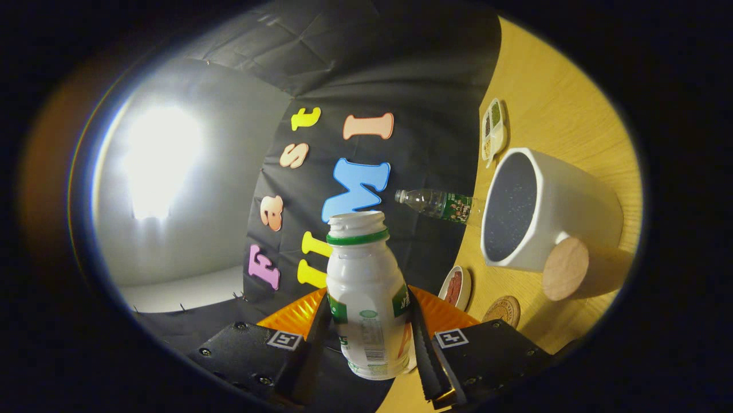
### Tell me how far into the scene the divided tray at column 493, row 128 sits, measured from the camera. Reply in plain English.
The divided tray at column 493, row 128 is at a depth of 33.6 centimetres.

### From where this photo was taken, how far away is the small dish at column 456, row 287? Reply in plain English.
The distance from the camera to the small dish at column 456, row 287 is 34.8 centimetres.

### What distance separates the round brown coaster at column 503, row 310 from the camera? Reply in plain English.
The distance from the camera to the round brown coaster at column 503, row 310 is 15.4 centimetres.

